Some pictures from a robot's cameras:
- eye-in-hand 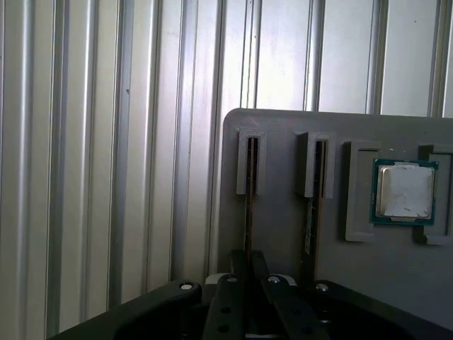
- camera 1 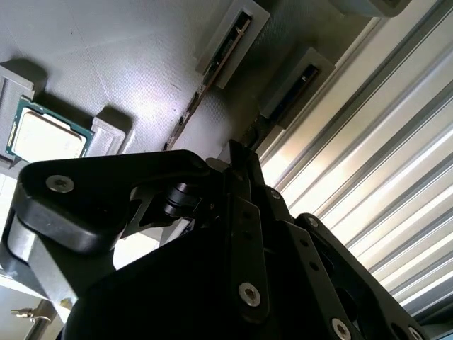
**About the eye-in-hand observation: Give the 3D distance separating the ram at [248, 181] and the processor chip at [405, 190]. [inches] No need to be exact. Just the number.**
3

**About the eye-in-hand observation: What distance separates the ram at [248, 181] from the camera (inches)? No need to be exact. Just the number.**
6

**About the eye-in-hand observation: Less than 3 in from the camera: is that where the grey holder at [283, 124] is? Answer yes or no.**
No

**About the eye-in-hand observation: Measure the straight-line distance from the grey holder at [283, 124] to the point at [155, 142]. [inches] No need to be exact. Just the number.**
3

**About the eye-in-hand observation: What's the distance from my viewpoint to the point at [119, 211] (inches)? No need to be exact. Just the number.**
7

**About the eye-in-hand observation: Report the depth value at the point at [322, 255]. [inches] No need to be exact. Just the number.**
7

